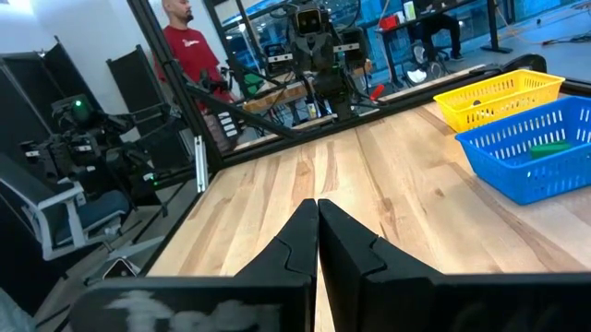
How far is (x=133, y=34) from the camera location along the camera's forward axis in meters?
3.503

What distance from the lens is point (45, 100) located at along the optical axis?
277.9cm

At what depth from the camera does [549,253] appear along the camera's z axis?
0.858 ft

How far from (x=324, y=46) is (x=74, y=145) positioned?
585 mm

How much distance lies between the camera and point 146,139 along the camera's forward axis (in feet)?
2.783

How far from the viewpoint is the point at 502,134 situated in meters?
0.384

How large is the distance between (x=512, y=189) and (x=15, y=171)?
2.407m

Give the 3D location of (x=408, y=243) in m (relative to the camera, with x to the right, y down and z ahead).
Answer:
(0.126, 0.086, 0.332)

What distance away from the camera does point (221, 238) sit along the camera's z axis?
48.6 cm

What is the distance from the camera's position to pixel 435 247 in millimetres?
313

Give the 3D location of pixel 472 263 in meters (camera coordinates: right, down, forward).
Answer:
(0.168, 0.093, 0.281)

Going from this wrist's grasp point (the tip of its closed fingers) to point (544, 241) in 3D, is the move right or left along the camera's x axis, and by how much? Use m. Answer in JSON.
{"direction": "right", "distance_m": 0.220}

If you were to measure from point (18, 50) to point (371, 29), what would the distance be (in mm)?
3937

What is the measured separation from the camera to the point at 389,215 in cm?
38.7

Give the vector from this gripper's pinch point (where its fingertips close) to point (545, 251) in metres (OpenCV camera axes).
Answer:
(0.213, 0.059, 0.156)

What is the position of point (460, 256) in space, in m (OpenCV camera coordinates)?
(0.162, 0.090, 0.292)

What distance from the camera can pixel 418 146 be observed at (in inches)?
20.81

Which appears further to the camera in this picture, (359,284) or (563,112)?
(563,112)

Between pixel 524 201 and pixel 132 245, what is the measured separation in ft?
8.538

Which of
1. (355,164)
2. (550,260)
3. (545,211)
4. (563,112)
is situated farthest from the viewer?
(355,164)

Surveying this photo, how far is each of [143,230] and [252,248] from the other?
283.2 cm

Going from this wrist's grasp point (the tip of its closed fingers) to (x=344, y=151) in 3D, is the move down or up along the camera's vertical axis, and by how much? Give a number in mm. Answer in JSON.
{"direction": "up", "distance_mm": 47}

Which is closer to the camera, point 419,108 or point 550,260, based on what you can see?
point 550,260

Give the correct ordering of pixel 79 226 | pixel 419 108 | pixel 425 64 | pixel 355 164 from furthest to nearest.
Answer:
pixel 425 64, pixel 79 226, pixel 419 108, pixel 355 164

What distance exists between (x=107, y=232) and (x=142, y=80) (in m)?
2.191

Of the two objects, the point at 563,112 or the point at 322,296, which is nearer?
the point at 322,296

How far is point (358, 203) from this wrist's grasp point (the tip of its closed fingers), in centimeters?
34.1
